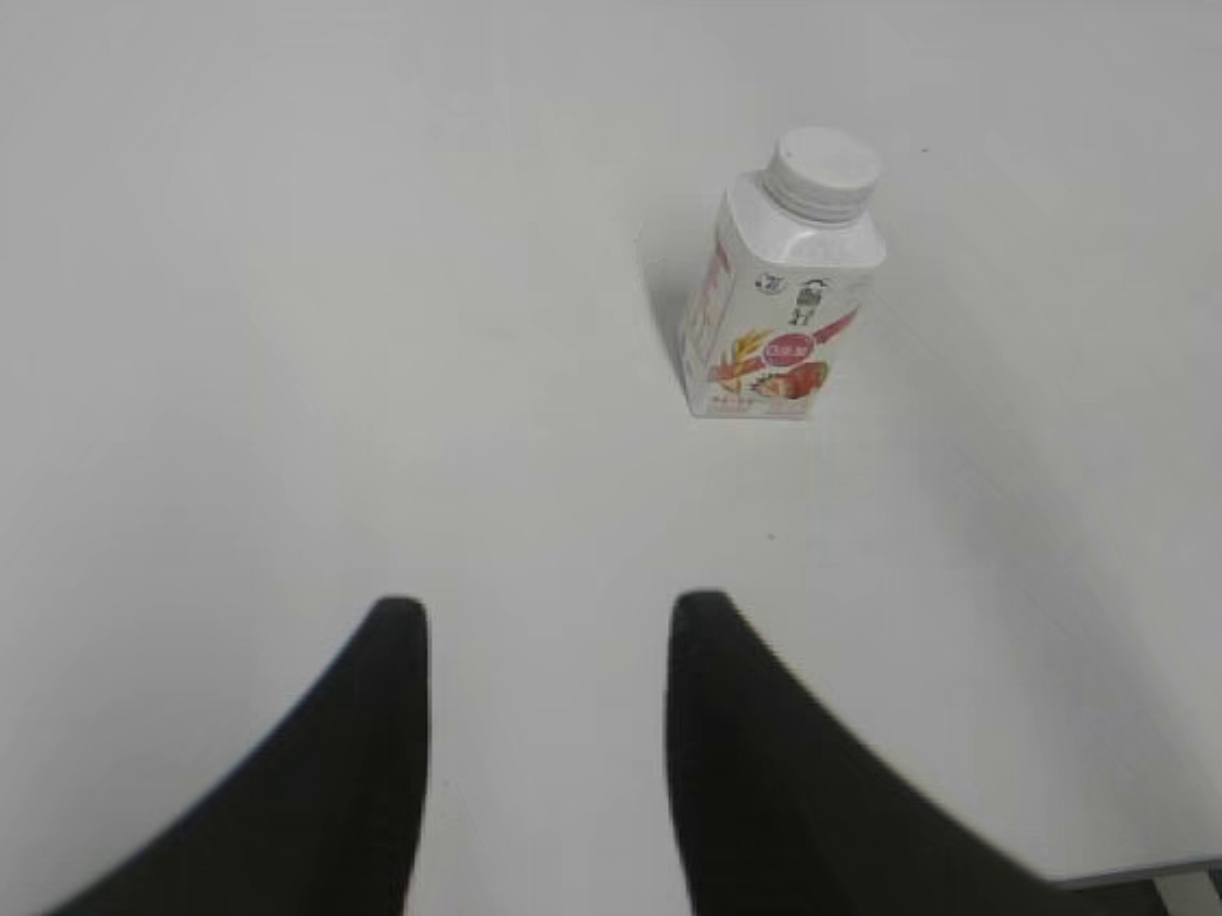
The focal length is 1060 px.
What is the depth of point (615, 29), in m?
0.565
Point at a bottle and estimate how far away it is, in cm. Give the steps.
Location: (782, 300)
Edge pixels: (740, 416), (836, 130)
Size in the image = sqrt((836 - 740)**2 + (416 - 130)**2) = 302 px
True size ~ 10.6 cm
Distance from the camera = focal length * true size / size in the image = 1060 * 10.6 / 302 = 37.2 cm
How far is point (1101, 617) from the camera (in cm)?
34.3
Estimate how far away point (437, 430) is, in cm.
36.9
